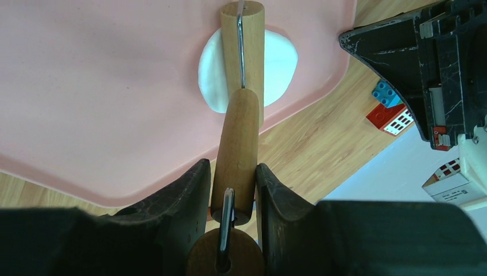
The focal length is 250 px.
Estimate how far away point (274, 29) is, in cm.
20.7
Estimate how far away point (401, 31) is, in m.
0.186
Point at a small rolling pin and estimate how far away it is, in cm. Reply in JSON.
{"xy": [244, 117], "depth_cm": 15.4}
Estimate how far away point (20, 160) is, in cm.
19.4
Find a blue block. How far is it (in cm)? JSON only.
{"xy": [384, 94], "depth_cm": 35.4}
